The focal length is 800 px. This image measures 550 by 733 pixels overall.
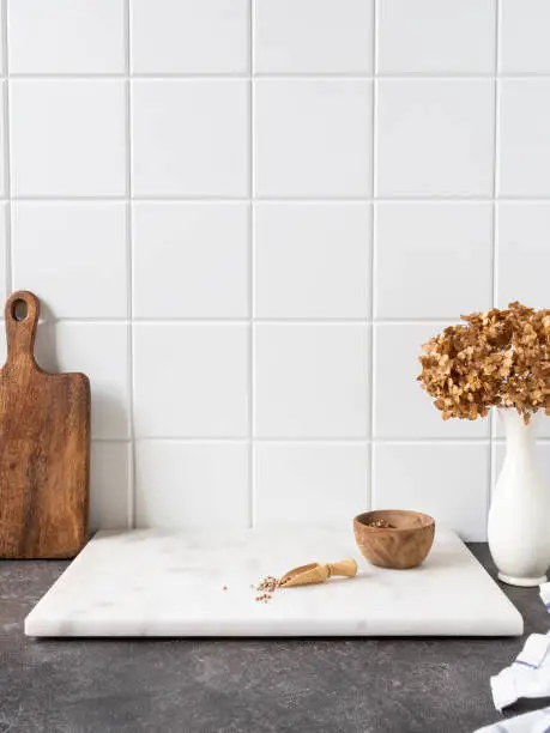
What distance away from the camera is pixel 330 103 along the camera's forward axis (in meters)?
1.19

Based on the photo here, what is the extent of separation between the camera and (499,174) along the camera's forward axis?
1.20 metres

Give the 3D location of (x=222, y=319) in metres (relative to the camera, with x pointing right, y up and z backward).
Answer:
(-0.08, 0.07, -1.22)

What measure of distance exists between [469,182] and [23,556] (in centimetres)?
86

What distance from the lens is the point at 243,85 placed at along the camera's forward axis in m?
1.19

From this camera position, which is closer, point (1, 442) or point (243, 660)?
point (243, 660)

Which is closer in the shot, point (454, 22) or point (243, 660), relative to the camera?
point (243, 660)

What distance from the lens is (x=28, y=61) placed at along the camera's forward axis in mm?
1197

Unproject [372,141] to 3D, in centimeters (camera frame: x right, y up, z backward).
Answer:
(14, 34, -120)

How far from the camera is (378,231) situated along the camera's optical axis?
1.20m

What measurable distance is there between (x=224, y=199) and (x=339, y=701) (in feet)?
2.42

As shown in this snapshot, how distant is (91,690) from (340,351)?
2.04ft

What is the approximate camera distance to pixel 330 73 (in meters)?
1.19

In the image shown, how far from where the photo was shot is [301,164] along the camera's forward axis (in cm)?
120

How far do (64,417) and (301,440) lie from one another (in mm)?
357

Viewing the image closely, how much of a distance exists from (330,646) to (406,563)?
202mm

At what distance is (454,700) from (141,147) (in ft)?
2.84

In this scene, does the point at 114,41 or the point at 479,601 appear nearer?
the point at 479,601

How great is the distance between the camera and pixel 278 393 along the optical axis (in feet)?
4.01

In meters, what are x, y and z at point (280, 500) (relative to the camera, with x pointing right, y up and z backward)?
(0.01, -0.21, -1.24)

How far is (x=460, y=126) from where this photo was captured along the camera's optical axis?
1194 mm
